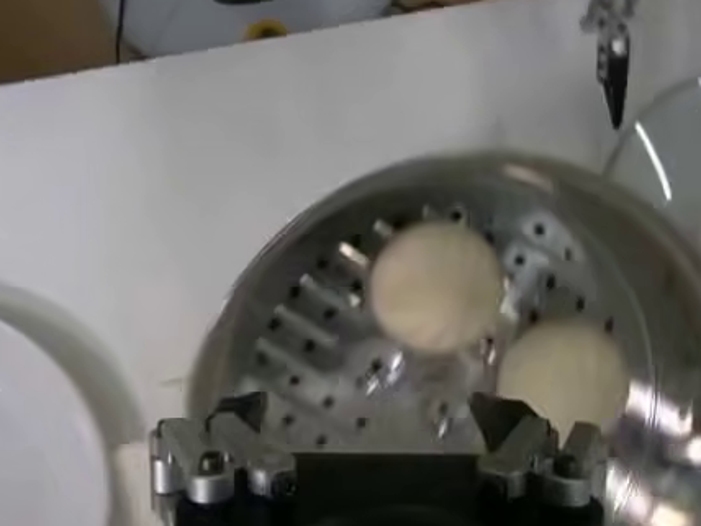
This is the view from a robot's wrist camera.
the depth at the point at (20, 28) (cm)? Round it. approx. 113cm
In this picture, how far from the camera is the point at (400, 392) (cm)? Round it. approx. 33cm
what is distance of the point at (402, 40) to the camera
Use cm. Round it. approx. 47cm
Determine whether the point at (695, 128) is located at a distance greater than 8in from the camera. yes
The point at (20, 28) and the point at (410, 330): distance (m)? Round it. approx. 1.23m
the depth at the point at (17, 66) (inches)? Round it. approx. 44in
